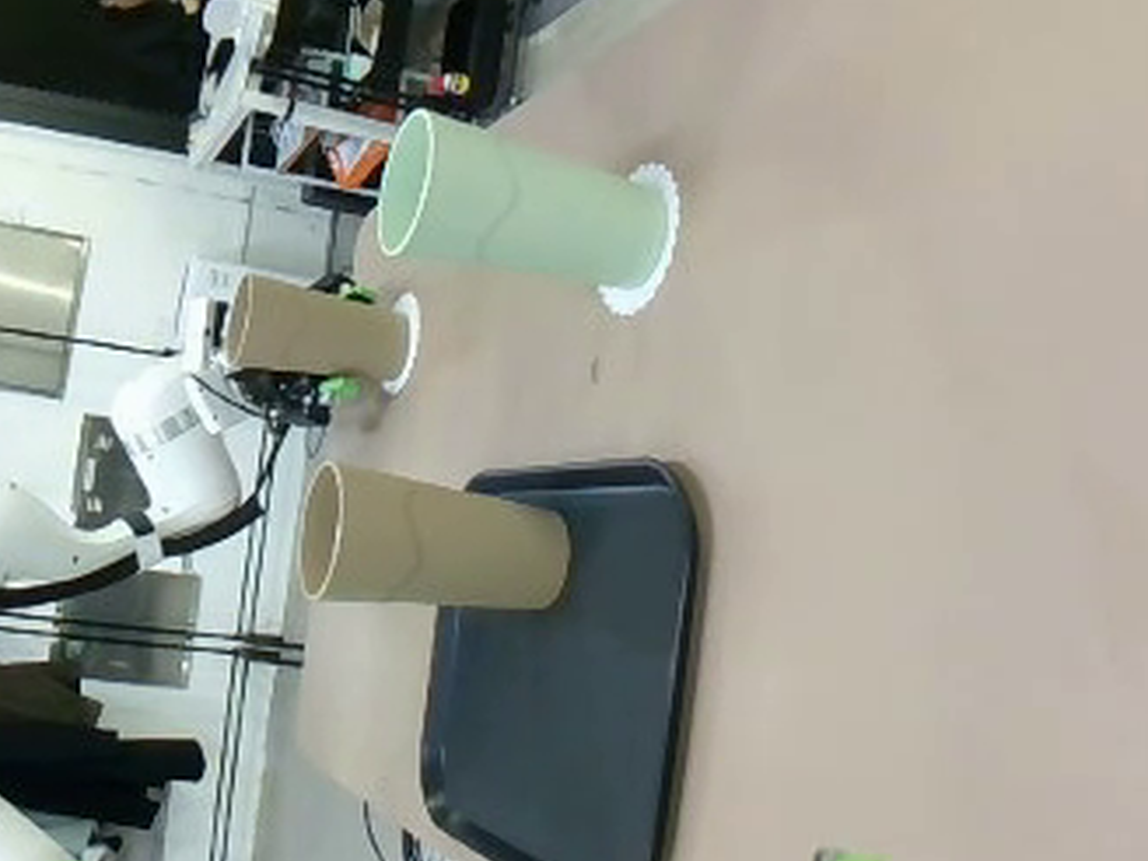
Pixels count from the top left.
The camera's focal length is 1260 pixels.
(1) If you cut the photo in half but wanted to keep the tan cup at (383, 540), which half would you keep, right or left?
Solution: left
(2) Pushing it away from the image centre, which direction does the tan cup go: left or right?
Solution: left
